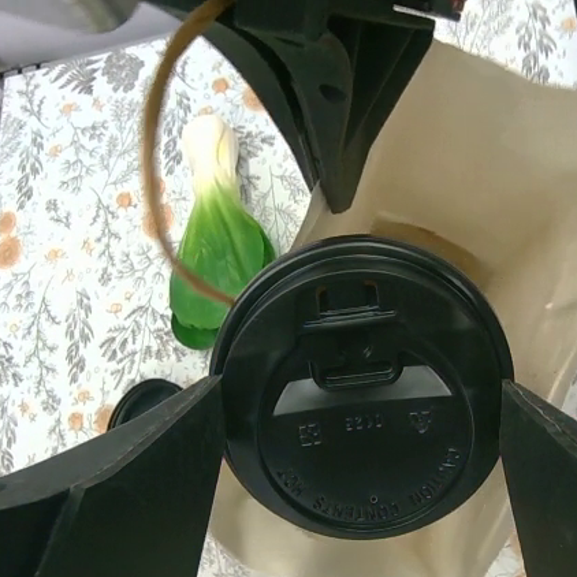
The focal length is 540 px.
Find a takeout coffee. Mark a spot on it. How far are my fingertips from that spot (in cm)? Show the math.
Where the fingertips would meet: at (363, 393), depth: about 14.9 cm
Takeout coffee: at (363, 406), depth: about 14.4 cm
Ahead = object depth - fingertip depth = 14.4 - 14.9 = -0.5 cm
Right of the fingertips: about 0.0 cm
Down from the fingertips: about 0.3 cm
Distance = sqrt(ahead^2 + right^2 + down^2) = sqrt((-0.5)^2 + 0.0^2 + 0.3^2) = 0.6 cm
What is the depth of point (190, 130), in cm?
54.7
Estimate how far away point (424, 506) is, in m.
0.150
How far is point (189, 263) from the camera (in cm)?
49.9
